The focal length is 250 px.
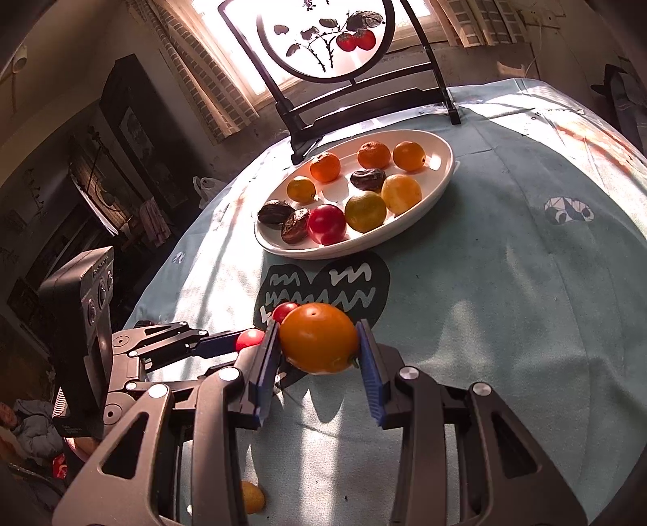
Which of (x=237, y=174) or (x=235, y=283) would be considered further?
(x=237, y=174)

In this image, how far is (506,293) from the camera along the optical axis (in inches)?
5.32

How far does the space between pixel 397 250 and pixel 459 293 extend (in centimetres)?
7.2

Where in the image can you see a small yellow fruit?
[251,495]

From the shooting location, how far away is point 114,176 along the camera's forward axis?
1589mm

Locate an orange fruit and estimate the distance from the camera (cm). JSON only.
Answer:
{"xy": [318, 338], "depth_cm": 10.6}

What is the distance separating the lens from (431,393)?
0.218 ft

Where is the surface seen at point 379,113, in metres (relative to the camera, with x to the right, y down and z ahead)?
(0.122, -0.313, 0.439)

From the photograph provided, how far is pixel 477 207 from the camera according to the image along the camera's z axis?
0.646 feet

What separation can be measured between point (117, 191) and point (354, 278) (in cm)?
259.7

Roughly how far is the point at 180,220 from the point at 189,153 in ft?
1.873

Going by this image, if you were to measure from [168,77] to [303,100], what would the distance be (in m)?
0.985

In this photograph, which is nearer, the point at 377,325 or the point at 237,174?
the point at 377,325

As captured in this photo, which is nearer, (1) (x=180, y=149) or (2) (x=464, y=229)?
(2) (x=464, y=229)

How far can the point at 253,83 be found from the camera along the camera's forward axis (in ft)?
3.335

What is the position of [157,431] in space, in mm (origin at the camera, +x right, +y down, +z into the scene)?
(-45, 47, 46)

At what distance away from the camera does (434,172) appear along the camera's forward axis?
0.817 ft

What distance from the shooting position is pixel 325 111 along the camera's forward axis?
1.029 meters

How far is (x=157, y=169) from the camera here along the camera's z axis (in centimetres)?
143.6
